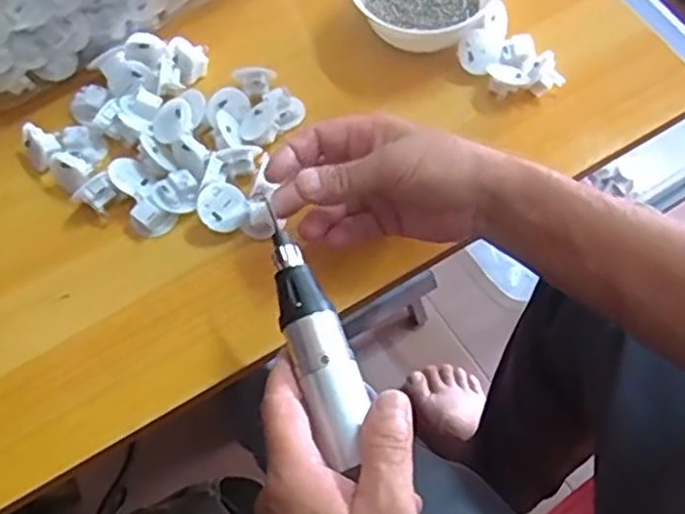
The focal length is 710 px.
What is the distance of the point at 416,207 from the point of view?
44.0 cm

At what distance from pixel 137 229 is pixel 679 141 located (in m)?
0.751

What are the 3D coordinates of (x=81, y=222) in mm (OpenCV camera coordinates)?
(-176, -22, 515)

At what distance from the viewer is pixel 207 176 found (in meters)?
0.500

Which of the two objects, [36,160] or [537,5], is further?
[537,5]

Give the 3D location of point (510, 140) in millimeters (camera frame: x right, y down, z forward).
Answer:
(131, -88, 537)

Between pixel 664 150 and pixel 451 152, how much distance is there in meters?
0.665

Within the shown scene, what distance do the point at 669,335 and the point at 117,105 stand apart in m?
0.405

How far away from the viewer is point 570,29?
0.552m

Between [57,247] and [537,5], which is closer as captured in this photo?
[57,247]

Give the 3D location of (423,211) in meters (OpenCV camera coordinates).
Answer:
(0.053, -0.027, 0.440)

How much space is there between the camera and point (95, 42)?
563mm

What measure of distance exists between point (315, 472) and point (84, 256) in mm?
260

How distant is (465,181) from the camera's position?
1.374ft

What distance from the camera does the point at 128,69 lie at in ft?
1.778

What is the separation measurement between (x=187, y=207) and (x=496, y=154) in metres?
0.216

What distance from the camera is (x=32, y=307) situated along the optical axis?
1.613 feet

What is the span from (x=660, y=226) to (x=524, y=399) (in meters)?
0.275

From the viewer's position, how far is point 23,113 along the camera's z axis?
0.561m

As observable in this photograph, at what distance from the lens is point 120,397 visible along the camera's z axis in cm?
46.2
